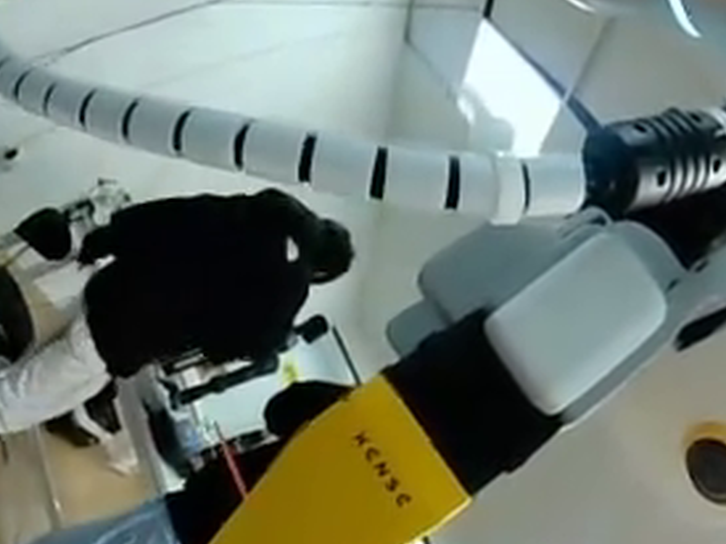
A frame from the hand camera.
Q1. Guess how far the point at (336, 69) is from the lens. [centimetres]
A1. The camera is separated from the point at (336, 69) by 312.3 cm.

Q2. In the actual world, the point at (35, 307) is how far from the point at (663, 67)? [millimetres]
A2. The point at (663, 67) lies at a distance from the point at (35, 307) of about 3486 mm.

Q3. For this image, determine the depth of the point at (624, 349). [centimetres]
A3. The point at (624, 349) has a depth from the camera of 8.9 cm.

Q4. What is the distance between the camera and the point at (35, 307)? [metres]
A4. The point at (35, 307) appears at a camera distance of 3.070 m.

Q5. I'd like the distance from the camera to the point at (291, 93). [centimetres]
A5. Looking through the camera, the point at (291, 93) is about 312.0 cm away.

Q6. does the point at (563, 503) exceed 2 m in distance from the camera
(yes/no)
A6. Yes.

